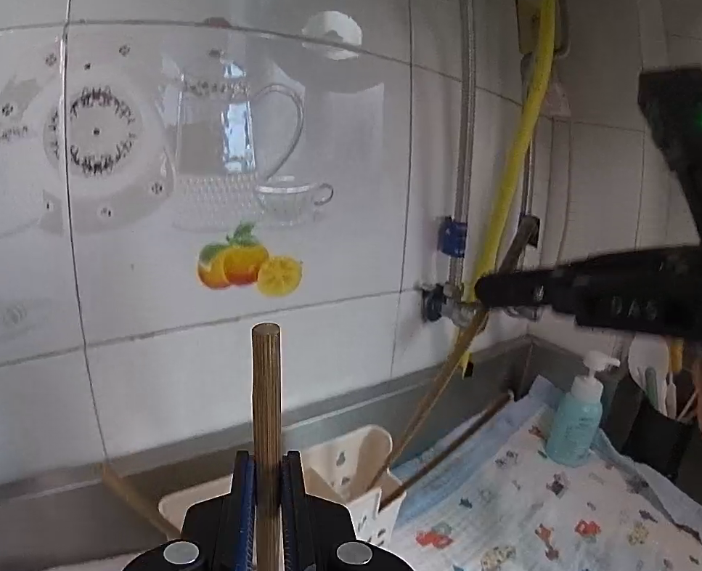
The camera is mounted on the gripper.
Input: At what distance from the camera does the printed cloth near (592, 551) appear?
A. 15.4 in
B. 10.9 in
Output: A.
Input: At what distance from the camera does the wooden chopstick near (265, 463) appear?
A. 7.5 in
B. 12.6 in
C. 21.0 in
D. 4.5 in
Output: D.
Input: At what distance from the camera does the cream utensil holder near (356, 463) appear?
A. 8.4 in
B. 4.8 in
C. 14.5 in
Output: C.
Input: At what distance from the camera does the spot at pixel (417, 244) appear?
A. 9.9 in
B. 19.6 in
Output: B.
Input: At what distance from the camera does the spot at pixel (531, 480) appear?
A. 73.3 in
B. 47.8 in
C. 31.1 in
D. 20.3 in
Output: D.
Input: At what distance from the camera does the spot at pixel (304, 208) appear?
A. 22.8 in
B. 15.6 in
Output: B.
